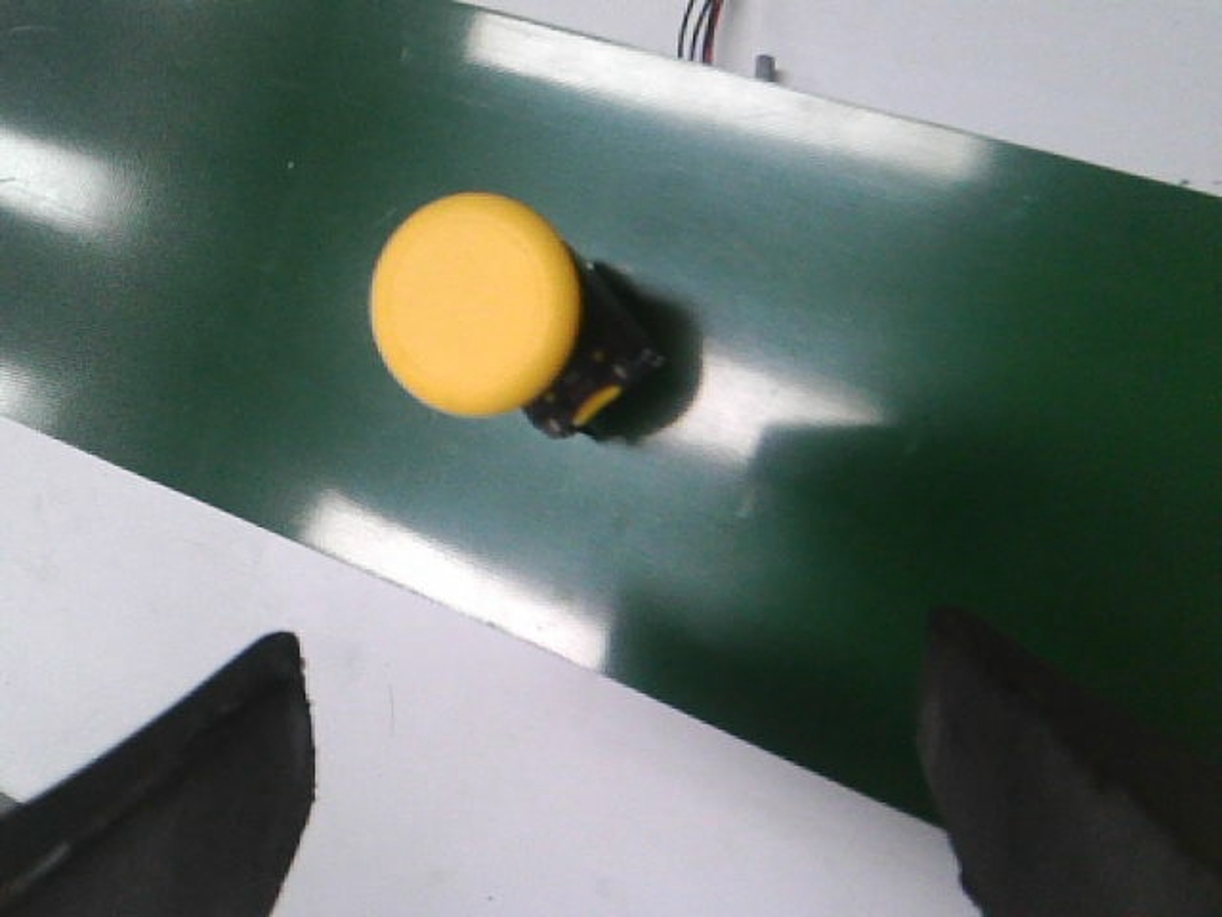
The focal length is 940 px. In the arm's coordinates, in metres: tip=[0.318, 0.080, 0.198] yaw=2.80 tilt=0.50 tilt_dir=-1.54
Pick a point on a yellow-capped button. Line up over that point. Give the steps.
Yellow-capped button: at (478, 287)
Going straight down, the gripper lands at: (716, 614)
Error right in the picture ≈ -0.032 m
Error up in the picture ≈ 0.062 m
Picture right, in the arm's axes = (cos(yaw), sin(yaw)) = (cos(2.80), sin(2.80)) = (-0.942, 0.335)
Picture up, in the arm's axes = (-sin(yaw), cos(yaw)) = (-0.335, -0.942)
Move = error right × picture right + error up × picture up = -0.032 × (-0.942, 0.335) + 0.062 × (-0.335, -0.942) = (0.009, -0.069) m
Target = tip + move = (0.318, 0.080) + (0.009, -0.069) = (0.327, 0.011) m
Length of the move = √(0.009² + (-0.069)²) = 0.070 m
Already lined up (within 0.02 m)? 0.070 ≥ 0.02, so no
